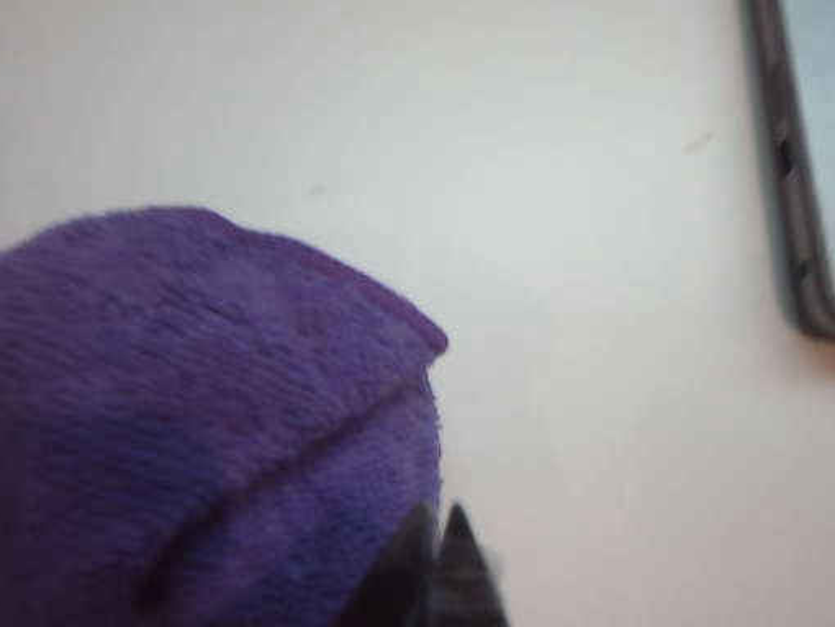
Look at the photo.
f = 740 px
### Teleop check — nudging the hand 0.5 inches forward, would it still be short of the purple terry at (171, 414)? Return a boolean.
true

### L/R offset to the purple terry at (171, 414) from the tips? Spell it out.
left by two inches

